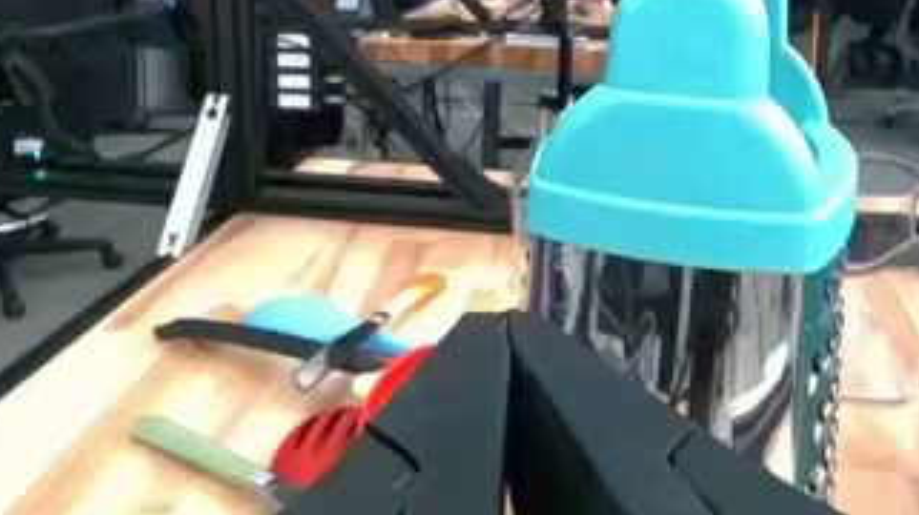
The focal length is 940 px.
gripper to the slim pale green handle at column 161, row 433 move?? left right up down fwd back
A. 15 centimeters right, then 23 centimeters down, then 32 centimeters forward B. 15 centimeters left, then 23 centimeters up, then 32 centimeters forward C. 15 centimeters right, then 23 centimeters up, then 32 centimeters forward D. 15 centimeters left, then 23 centimeters down, then 32 centimeters forward

D. 15 centimeters left, then 23 centimeters down, then 32 centimeters forward

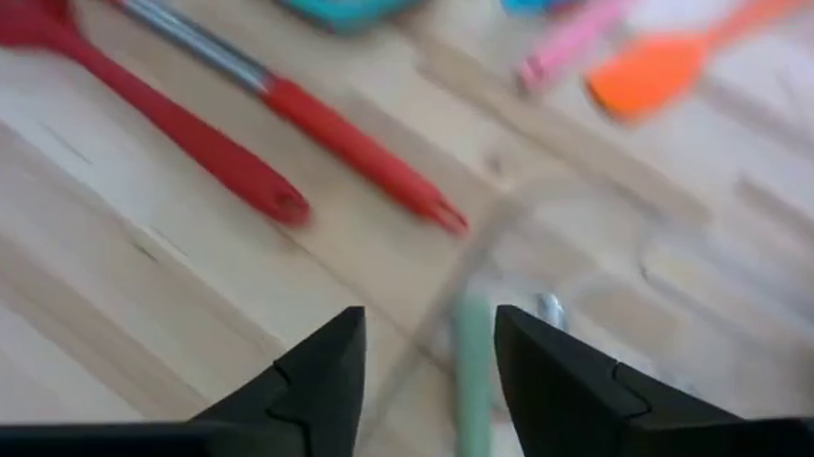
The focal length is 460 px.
gripper to the red slotted spoon at column 33, row 23 move?? left right up down fwd back
A. 22 centimeters left, then 8 centimeters down, then 19 centimeters forward B. 22 centimeters left, then 8 centimeters up, then 19 centimeters forward C. 22 centimeters right, then 8 centimeters down, then 19 centimeters forward D. 22 centimeters right, then 8 centimeters up, then 19 centimeters forward

B. 22 centimeters left, then 8 centimeters up, then 19 centimeters forward

